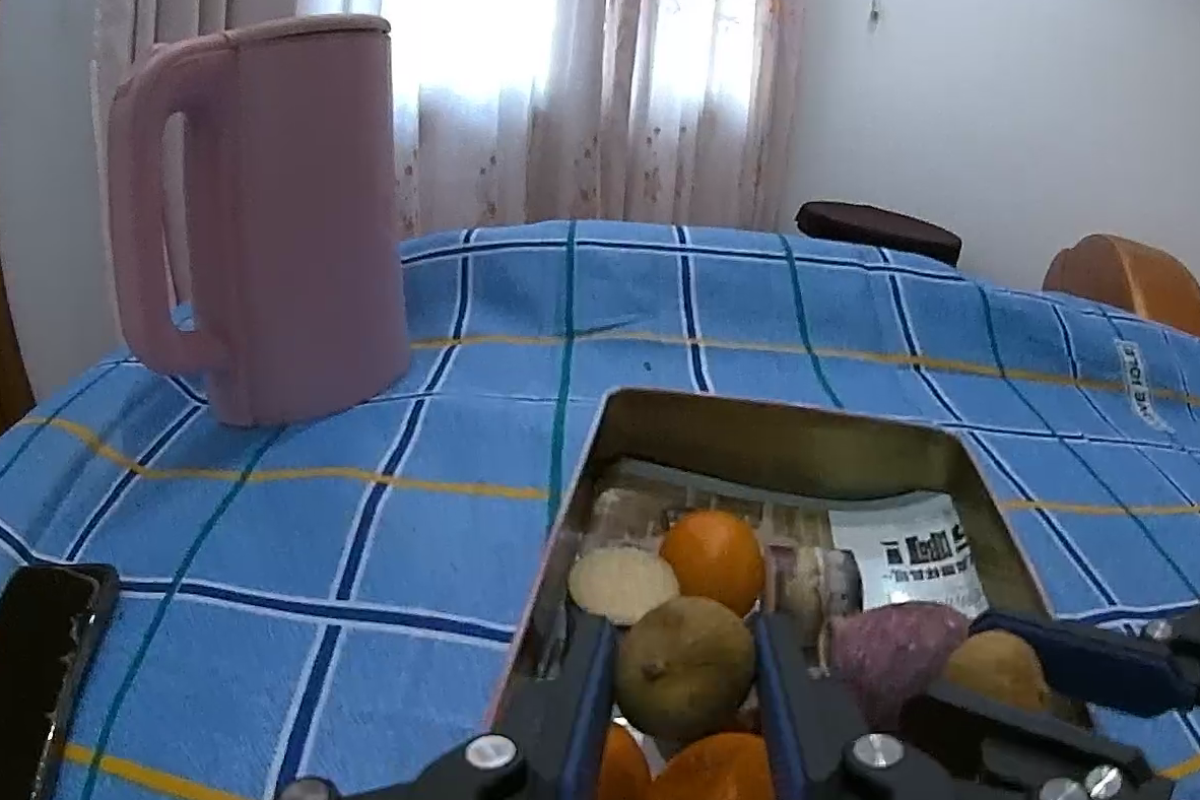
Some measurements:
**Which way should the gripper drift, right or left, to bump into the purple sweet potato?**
right

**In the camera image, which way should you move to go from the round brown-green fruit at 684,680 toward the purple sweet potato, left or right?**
right

